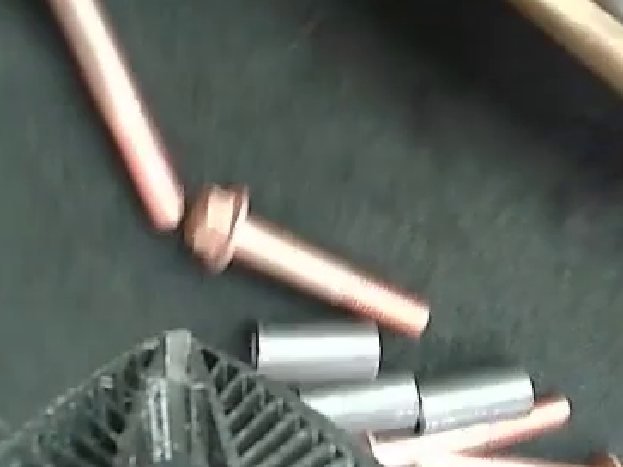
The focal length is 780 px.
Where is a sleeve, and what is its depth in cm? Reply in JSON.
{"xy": [316, 352], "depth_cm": 19.9}
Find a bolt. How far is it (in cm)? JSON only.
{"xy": [304, 266], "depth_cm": 19.0}
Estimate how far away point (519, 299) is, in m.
0.198
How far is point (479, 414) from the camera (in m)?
0.211
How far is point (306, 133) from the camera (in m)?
0.177
